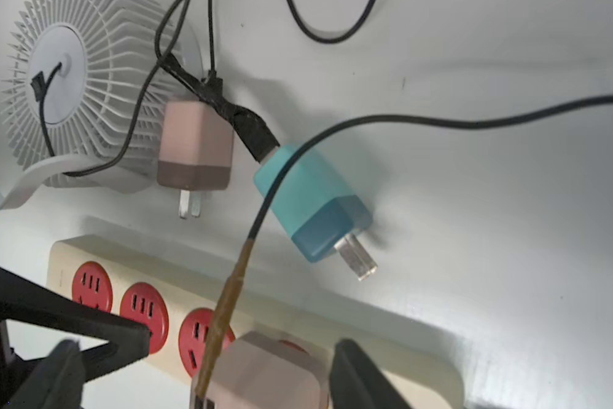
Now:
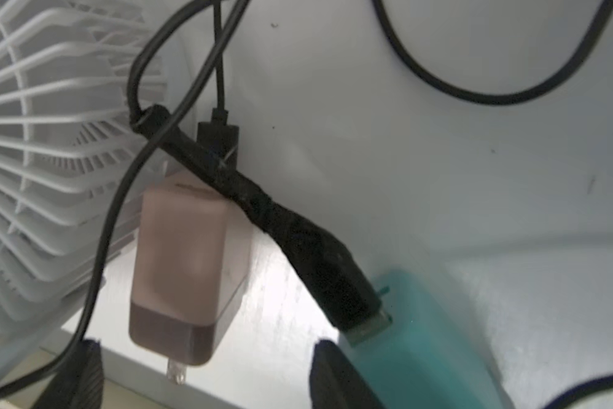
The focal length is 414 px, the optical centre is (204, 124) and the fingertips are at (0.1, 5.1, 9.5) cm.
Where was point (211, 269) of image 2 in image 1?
[198, 136]
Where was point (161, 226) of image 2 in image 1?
[173, 116]
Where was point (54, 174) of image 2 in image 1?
[121, 93]
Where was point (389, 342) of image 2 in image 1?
[275, 155]
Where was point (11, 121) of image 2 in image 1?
[104, 70]
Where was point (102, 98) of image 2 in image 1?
[144, 57]
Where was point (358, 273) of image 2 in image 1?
[267, 129]
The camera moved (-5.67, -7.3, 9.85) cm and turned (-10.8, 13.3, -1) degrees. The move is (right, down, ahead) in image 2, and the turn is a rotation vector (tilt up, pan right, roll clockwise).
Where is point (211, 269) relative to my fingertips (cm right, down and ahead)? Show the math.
Same point in image 1: (198, 136)
Lens distortion: small
With the camera's turn undone = (198, 136) rotated by (10.8, -13.3, 1) degrees = (99, 55)
Shift in y = 55 - 269 = -214 px
Pixels from centre = 55 - 124 = -69 px
Depth = (focal length × move down - pixels from centre × move ahead) / shift = (414 × (-7.3) - (-69) × 9.85) / (-214) = (-3022.2 - (-679.65)) / (-214) = -2342.55 / (-214) = 10.9 cm
Right of the camera ≈ 0.2 cm
Down from the camera ≈ 3.5 cm
Offset = (right, down, depth) - fingertips = (0.2, 3.5, 10.9) - (0.1, 5.1, 9.5) = (0.1, -1.6, 1.4) cm
Would closing now pinch that exact spot? no
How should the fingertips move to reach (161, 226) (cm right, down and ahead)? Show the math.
Same point in image 1: (173, 116)
Lens distortion: small
With the camera's turn undone = (173, 116) rotated by (10.8, -13.3, 1) degrees = (72, 33)
Shift in y = 33 - 226 = -193 px
Pixels from centre = 33 - 124 = -91 px
Depth = (focal length × move down - pixels from centre × move ahead) / shift = (414 × (-7.3) - (-91) × 9.85) / (-193) = (-3022.2 - (-896.35)) / (-193) = -2125.85 / (-193) = 11.0 cm
Right of the camera ≈ -1.1 cm
Down from the camera ≈ 2.5 cm
Offset = (right, down, depth) - fingertips = (-1.1, 2.5, 11.0) - (0.1, 5.1, 9.5) = (-1.2, -2.6, 1.5) cm
Would closing now pinch that exact spot? no
